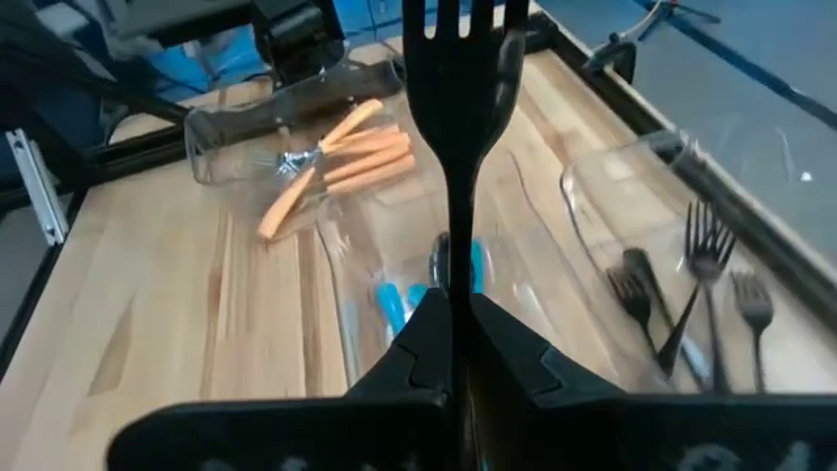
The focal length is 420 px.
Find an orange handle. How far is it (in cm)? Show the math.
Position in the image: (280, 208)
Edges: (261, 236), (303, 173)
Apparent size = √((303 - 261)² + (236 - 173)²) = 76 px
Physical size ≈ 9.3 cm
Distance = focal length · physical size / apparent size = 420 · 9.3 / 76 = 51.4 cm
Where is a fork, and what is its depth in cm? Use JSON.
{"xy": [753, 302], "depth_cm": 33.3}
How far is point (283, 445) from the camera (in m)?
0.035
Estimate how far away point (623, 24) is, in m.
2.284
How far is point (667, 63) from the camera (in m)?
2.012
